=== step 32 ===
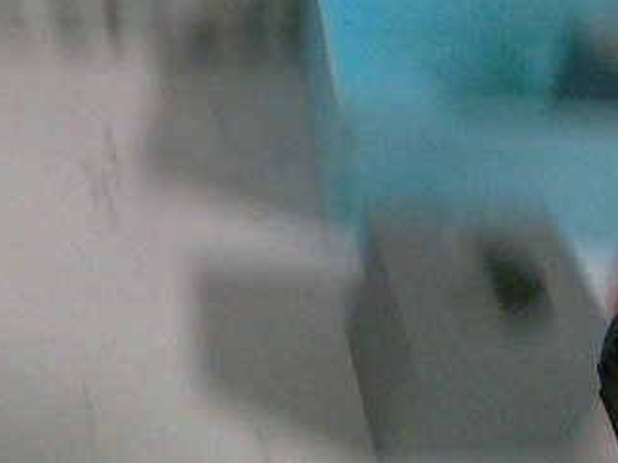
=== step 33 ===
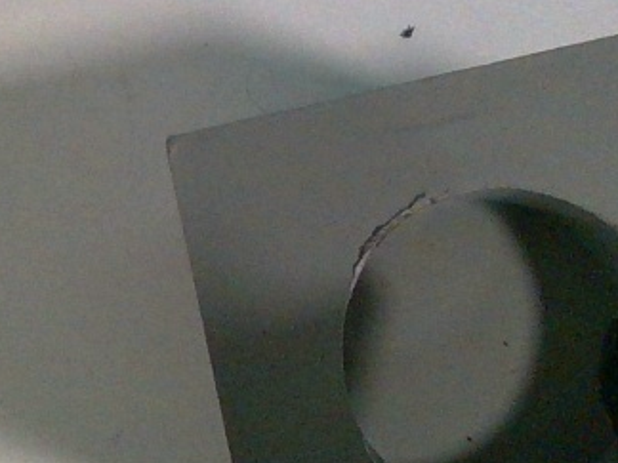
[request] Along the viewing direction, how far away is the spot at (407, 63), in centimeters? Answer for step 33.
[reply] Roughly 20.8 cm.
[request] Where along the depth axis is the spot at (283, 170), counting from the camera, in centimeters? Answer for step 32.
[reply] Roughly 50.5 cm.
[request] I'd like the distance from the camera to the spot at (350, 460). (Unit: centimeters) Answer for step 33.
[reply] Roughly 11.7 cm.
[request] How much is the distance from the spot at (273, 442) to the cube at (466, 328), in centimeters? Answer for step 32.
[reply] Roughly 10.9 cm.
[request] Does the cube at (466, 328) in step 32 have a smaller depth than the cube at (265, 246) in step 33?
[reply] Nope.
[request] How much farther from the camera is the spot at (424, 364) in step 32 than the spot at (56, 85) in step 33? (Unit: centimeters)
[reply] 10.9 cm.
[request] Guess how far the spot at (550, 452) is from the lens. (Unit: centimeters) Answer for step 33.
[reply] Roughly 12.9 cm.
